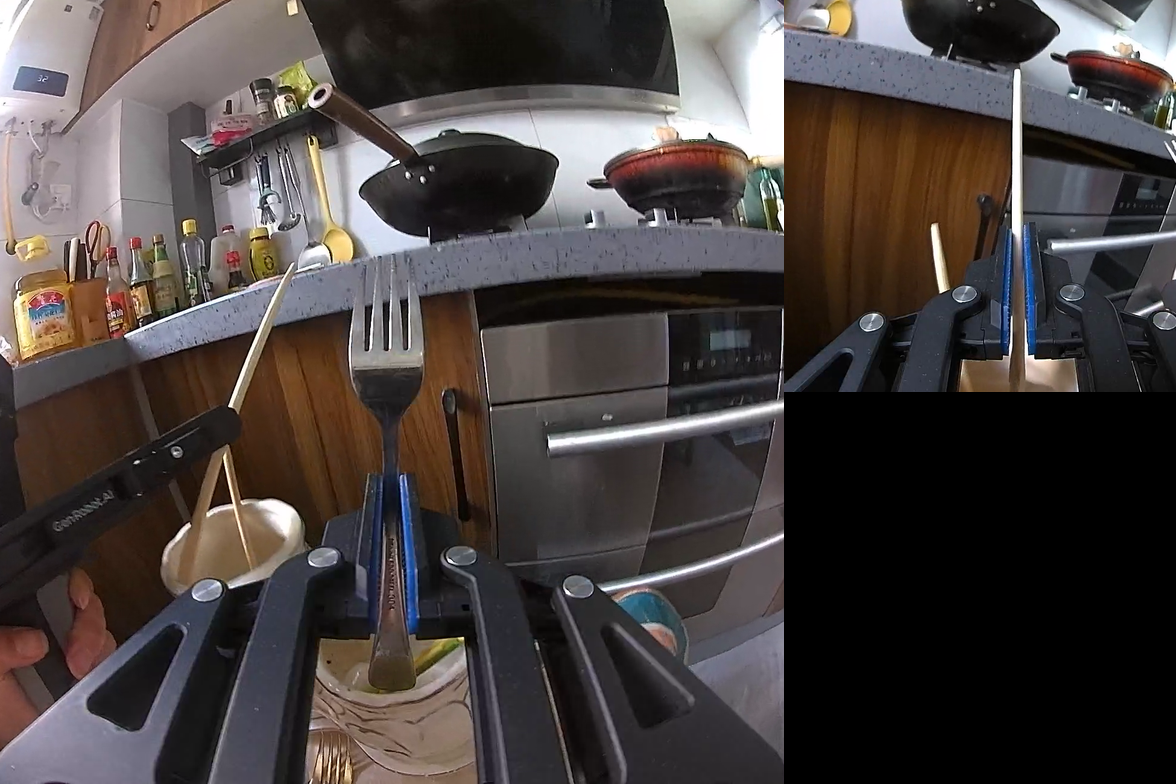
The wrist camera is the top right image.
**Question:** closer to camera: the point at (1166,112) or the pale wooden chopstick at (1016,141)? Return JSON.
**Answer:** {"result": "pale wooden chopstick at (1016,141)"}

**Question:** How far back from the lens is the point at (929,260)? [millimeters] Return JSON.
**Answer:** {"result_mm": 365}

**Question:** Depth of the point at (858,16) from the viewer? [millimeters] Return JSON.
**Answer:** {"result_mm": 665}

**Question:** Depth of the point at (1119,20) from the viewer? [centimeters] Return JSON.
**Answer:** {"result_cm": 90.0}

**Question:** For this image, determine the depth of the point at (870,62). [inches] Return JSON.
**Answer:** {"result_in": 9.2}

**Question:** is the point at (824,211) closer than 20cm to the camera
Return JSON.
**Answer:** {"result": false}

